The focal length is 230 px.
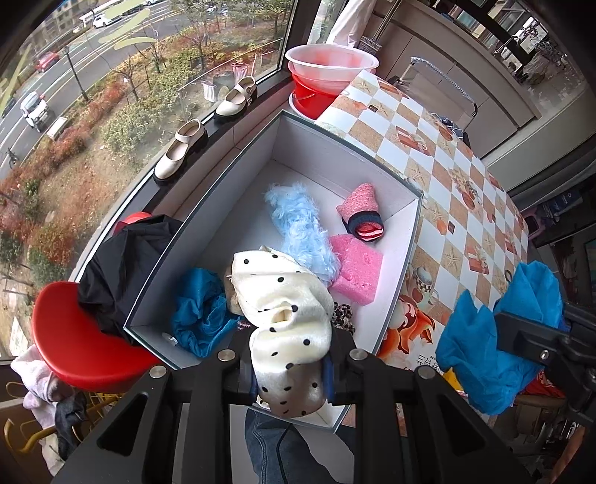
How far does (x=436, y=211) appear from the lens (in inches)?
14.94

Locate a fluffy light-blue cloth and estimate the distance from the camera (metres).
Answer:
(302, 227), 0.254 metres

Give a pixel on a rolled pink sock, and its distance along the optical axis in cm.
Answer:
[363, 212], 26.9 cm

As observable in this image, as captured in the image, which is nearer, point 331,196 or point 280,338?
point 280,338

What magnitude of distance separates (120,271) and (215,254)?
0.880 ft

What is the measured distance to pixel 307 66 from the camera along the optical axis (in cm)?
64.7

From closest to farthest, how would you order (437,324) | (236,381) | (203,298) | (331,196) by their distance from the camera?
(236,381) → (203,298) → (437,324) → (331,196)

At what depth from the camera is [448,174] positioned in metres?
0.424

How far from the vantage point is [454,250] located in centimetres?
36.9

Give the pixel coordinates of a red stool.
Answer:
(86, 354)

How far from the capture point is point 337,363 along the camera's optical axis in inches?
3.04

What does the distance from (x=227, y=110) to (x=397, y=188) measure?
2.465 feet

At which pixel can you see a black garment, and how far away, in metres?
[123, 272], 0.366 metres

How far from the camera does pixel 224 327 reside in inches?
8.26

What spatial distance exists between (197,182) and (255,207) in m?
0.670

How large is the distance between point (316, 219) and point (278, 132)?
0.126m

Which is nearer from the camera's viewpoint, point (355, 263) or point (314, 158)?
point (355, 263)

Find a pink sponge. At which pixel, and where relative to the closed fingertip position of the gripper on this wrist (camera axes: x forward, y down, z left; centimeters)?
(358, 276), offset (11.9, -1.0, -7.4)

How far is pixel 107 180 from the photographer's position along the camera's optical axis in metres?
0.713

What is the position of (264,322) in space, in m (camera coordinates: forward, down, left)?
(0.086, 0.027, 0.011)

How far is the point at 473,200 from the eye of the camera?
0.429 m

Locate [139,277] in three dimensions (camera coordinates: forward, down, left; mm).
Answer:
(378, 45, 301)
